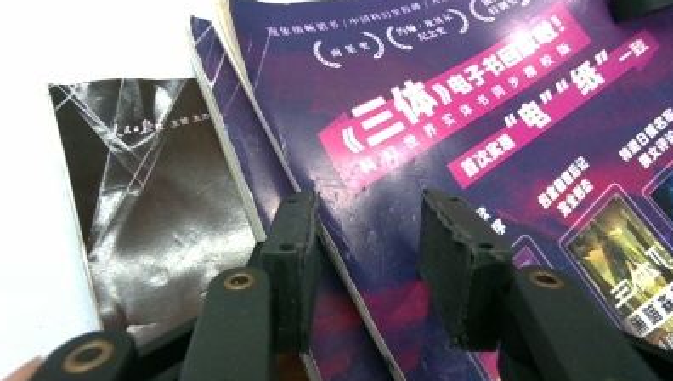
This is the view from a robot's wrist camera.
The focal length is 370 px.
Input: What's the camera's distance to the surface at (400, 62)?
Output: ~154mm.
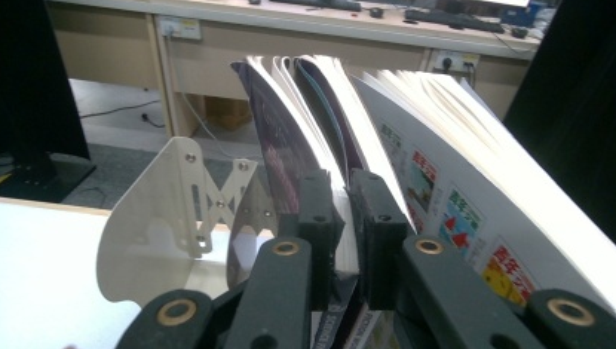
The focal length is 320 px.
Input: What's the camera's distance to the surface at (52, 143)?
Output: ~1381mm.
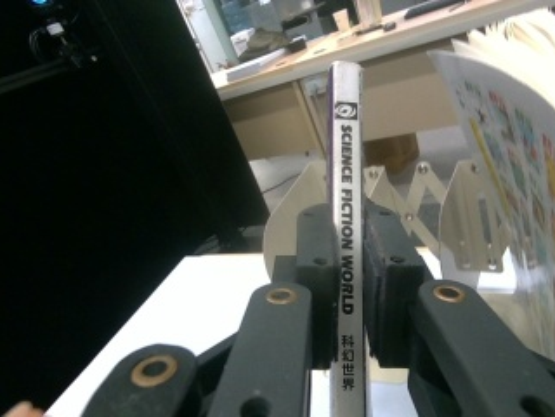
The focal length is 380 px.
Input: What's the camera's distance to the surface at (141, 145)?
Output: ~1626mm.
